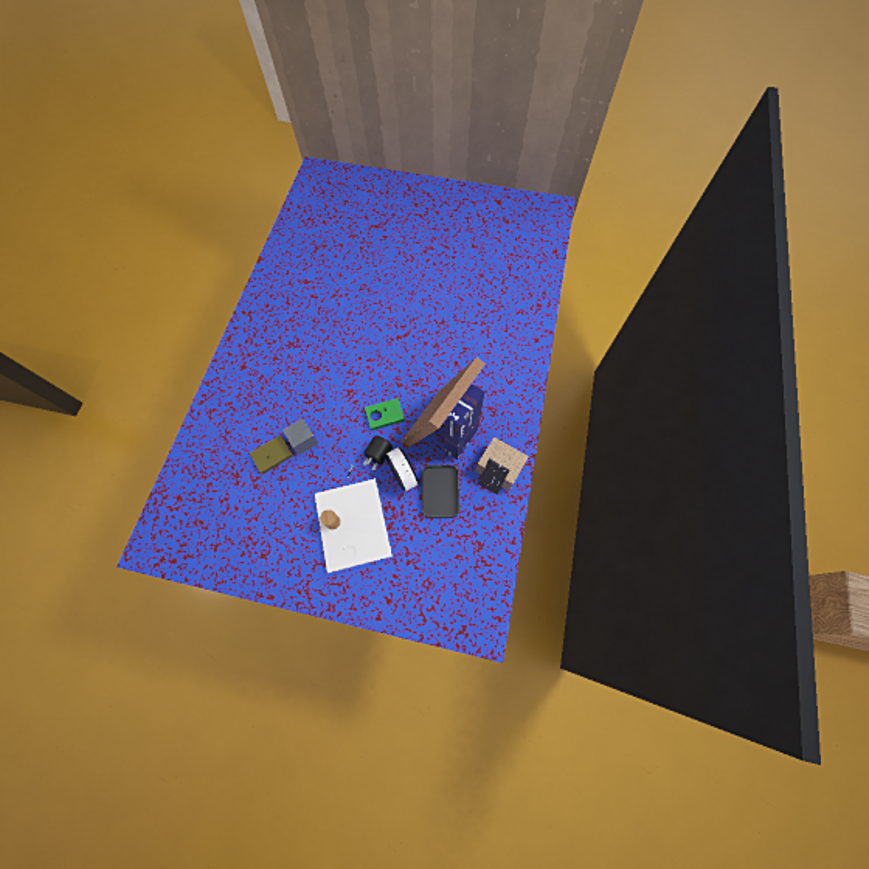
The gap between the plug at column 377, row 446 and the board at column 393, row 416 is 1 inch.
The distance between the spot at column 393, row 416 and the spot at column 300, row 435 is 8 inches.
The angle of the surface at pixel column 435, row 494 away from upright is 90°.
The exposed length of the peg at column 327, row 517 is 2 inches.
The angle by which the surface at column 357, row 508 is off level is 0°.
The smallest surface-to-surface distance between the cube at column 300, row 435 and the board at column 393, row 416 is 5 inches.
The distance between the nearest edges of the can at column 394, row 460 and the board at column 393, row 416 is 3 inches.
